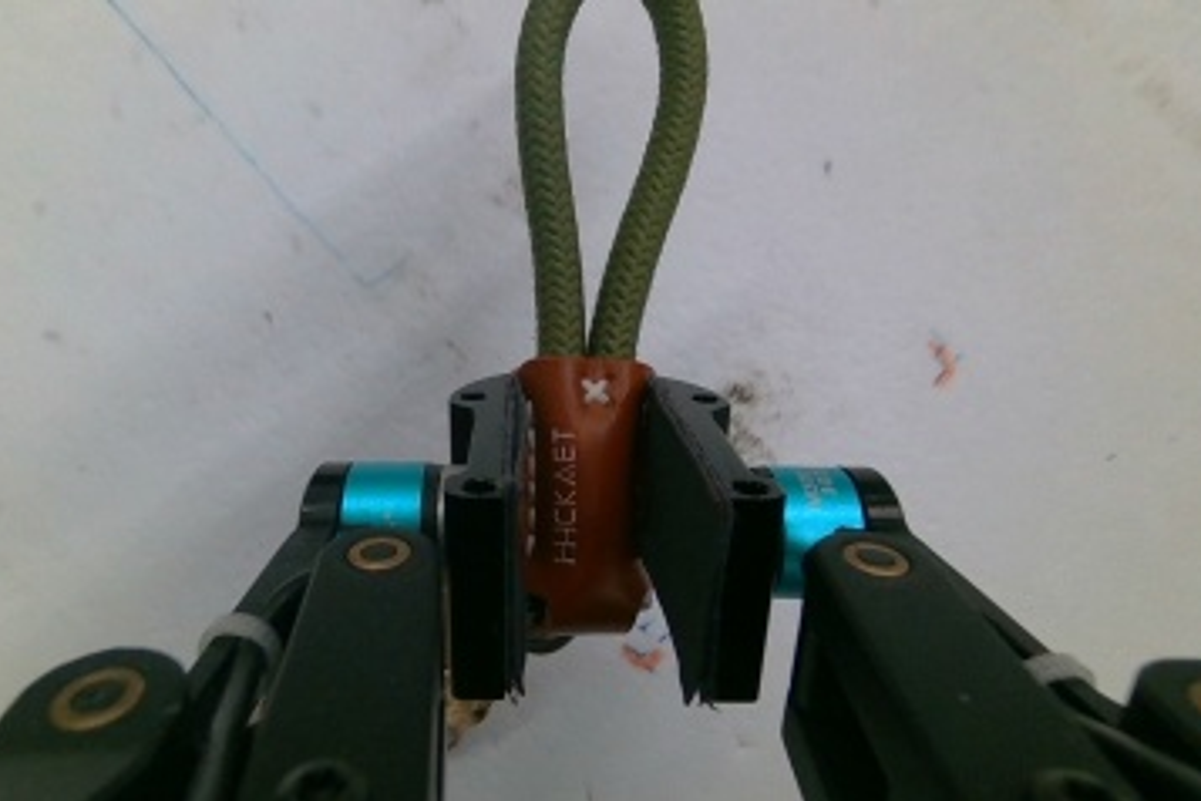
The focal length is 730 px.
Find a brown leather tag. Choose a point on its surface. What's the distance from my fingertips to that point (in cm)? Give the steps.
Where the fingertips would meet: at (573, 452), depth ≈ 11.4 cm
Brown leather tag: at (587, 580), depth ≈ 9.5 cm
Forward = object depth − fingertip depth = 9.5 − 11.4 = -1.9 cm
Right of the fingertips ≈ 0.0 cm
Down from the fingertips ≈ 1.6 cm
Total distance = √(forward² + right² + down²) = √((-1.9)² + 0.0² + 1.6²) = 2.5 cm
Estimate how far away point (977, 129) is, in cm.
18.0
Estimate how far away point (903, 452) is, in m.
0.167
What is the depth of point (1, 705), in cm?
15.4
